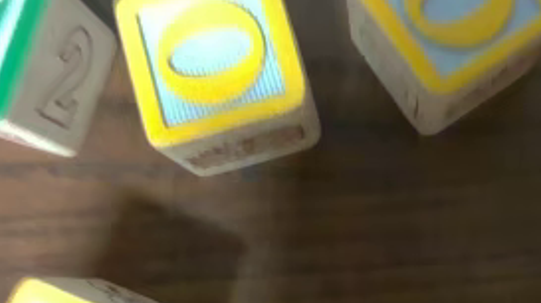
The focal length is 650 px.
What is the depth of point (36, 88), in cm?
12.1
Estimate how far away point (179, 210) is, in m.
0.142
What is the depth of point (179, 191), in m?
0.142
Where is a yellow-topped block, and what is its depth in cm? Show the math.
Position in the image: (226, 103)
Edge pixels: (136, 90), (296, 46)
Span in the image = √((296 - 136)² + (90 - 46)²) = 166 px
Actual span ≈ 3.0 cm
Depth = focal length · actual span / span in the image = 650 · 3.0 / 166 = 11.7 cm
